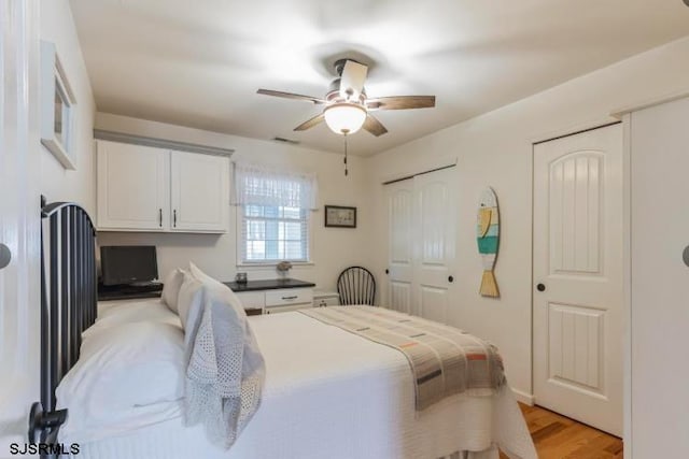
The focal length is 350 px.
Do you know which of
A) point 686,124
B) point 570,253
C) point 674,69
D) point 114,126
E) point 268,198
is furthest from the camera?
point 268,198

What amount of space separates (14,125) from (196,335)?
0.94 meters

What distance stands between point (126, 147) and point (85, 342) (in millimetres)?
2124

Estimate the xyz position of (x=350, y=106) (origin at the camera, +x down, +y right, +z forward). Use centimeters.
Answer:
(-75, 4, 213)

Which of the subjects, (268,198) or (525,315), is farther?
(268,198)

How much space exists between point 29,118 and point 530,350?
3.21 metres

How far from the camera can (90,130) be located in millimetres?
2719

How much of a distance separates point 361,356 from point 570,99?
2395mm

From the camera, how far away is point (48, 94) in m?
1.23

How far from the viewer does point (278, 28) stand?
76.1 inches

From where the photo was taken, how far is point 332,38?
6.63 feet

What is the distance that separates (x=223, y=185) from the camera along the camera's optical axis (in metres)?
3.43

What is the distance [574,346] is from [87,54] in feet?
12.5

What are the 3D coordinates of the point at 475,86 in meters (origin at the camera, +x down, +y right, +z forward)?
(-1.08, 0.98, 2.64)

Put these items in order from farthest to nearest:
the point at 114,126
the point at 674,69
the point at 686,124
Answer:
the point at 114,126 > the point at 674,69 > the point at 686,124

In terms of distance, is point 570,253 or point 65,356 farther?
point 570,253

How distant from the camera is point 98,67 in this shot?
236cm

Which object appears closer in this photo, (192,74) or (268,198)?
(192,74)

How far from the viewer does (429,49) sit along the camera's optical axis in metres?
2.13

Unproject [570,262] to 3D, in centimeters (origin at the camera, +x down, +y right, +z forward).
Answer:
(25, 166, 258)

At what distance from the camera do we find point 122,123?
323 centimetres

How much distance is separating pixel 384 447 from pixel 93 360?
1.17 meters

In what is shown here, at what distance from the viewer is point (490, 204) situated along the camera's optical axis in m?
3.09
